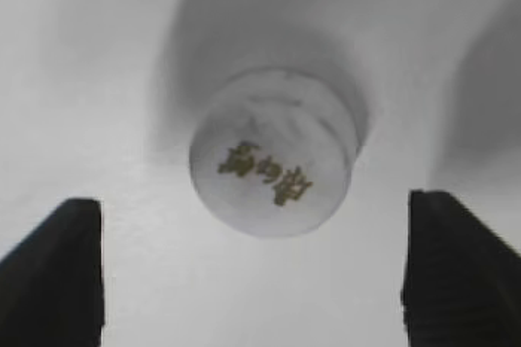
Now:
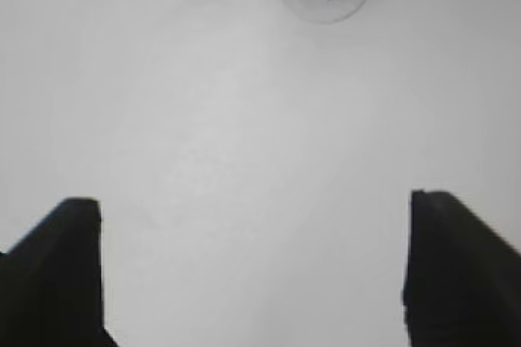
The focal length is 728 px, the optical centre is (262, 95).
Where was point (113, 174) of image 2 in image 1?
out of view
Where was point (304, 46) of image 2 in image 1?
[247, 246]
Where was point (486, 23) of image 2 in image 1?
out of view
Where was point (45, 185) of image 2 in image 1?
out of view
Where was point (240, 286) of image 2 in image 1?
out of view
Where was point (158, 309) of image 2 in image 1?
out of view
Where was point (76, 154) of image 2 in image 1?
out of view
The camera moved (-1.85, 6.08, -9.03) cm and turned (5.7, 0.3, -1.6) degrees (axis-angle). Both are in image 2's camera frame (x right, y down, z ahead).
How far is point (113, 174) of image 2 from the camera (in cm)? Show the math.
Match in image 1: out of view, so can't triangulate
Depth by eye ≈ 26.1 cm
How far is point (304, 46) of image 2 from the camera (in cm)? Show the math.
Match in image 1: (247, 246)
Lens distortion: small
Without the rotation = (247, 246) rotated by (-5.7, -0.3, 1.6) degrees = (237, 323)
Parallax in y = 323 - 46 = 277 px
Pixels from centre = 323 - 95 = 228 px
Depth = (focal length · move down - pixels from centre · move ahead) / parallax = (728 · 6.08 - 228 · (-9.03)) / 277 = (4426.24 - (-2058.84)) / 277 = 6485.08 / 277 = 23.4 cm
